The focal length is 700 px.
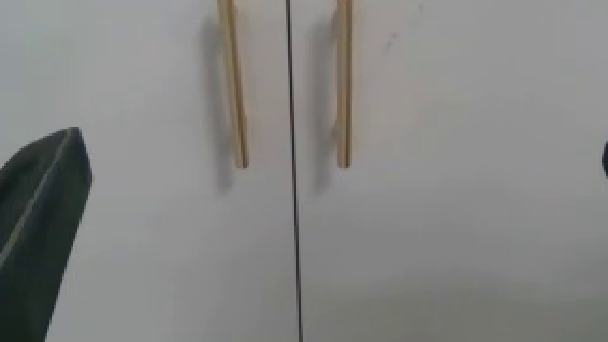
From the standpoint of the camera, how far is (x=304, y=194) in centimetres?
61.2

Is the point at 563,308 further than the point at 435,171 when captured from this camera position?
Yes

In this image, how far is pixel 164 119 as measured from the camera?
0.561 meters

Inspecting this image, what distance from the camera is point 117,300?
2.264 feet

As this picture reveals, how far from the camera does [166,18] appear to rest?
509 mm

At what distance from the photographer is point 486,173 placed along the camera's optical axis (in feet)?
1.968

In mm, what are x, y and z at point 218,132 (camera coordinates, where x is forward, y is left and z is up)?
(571, 70, 30)

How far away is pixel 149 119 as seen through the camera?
561mm

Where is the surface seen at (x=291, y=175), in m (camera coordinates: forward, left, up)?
(0.600, 0.011, -0.005)

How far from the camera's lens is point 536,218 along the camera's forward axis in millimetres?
633

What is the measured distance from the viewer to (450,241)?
25.55 inches

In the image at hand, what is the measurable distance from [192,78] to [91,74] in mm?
78

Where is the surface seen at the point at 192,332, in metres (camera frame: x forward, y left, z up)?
(0.723, 0.116, -0.170)

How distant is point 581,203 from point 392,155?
183 mm

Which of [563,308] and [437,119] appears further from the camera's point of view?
[563,308]

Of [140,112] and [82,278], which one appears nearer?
[140,112]

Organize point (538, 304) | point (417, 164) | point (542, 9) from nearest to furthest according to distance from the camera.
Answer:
point (542, 9) → point (417, 164) → point (538, 304)

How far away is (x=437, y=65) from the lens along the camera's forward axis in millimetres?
536

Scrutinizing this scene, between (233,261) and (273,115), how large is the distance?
0.170m

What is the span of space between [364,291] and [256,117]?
0.228m

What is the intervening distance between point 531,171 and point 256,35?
265 mm

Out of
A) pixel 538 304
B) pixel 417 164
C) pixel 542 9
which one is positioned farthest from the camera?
pixel 538 304

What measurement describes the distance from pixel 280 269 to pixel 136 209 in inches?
5.90
